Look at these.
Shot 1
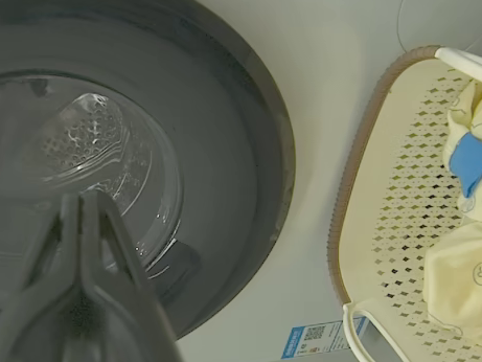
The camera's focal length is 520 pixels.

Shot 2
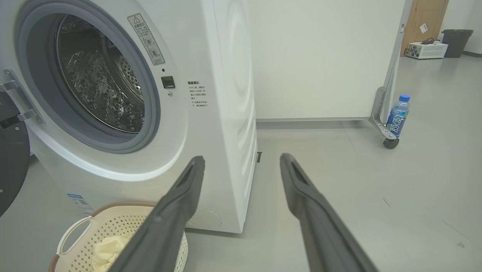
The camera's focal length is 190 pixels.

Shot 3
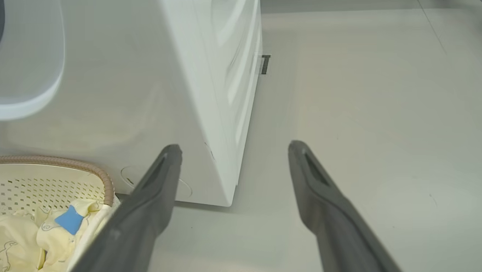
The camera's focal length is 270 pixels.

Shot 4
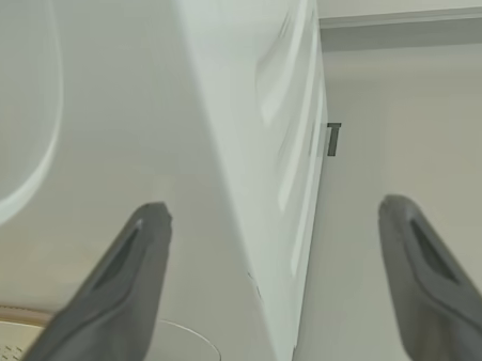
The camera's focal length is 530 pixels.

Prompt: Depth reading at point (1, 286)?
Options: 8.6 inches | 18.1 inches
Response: 18.1 inches

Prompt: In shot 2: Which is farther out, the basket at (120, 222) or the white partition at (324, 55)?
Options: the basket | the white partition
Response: the white partition

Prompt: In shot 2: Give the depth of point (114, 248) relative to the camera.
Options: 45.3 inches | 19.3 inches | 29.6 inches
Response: 19.3 inches

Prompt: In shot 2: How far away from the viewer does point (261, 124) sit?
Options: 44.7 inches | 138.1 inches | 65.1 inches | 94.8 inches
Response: 44.7 inches

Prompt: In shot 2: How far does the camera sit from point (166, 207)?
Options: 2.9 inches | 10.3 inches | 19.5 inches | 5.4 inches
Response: 2.9 inches

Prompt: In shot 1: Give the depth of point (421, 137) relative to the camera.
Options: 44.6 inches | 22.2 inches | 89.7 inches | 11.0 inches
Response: 22.2 inches

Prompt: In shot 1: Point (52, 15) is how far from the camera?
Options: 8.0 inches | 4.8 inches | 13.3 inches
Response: 13.3 inches

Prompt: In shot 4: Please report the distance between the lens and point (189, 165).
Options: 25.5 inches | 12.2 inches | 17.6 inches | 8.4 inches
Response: 12.2 inches

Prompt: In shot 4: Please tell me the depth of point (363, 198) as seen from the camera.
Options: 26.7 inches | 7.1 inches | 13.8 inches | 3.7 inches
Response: 26.7 inches

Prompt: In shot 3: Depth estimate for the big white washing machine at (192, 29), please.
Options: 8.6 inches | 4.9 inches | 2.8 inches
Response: 8.6 inches

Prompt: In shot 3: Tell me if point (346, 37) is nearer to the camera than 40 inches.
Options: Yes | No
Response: Yes

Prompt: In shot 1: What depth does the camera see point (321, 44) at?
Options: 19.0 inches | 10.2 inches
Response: 19.0 inches

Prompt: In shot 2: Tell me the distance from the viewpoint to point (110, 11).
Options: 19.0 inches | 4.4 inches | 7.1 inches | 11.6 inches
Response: 11.6 inches

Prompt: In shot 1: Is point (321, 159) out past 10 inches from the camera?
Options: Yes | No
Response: Yes

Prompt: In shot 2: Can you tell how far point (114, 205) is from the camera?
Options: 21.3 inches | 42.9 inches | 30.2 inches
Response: 21.3 inches

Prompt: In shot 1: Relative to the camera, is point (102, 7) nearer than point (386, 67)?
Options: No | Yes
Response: Yes

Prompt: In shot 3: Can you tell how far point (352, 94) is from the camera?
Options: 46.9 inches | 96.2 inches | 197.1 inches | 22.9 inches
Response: 22.9 inches

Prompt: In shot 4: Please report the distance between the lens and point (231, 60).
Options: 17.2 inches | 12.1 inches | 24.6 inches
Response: 12.1 inches

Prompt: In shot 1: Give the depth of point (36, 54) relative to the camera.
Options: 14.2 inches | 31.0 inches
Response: 14.2 inches

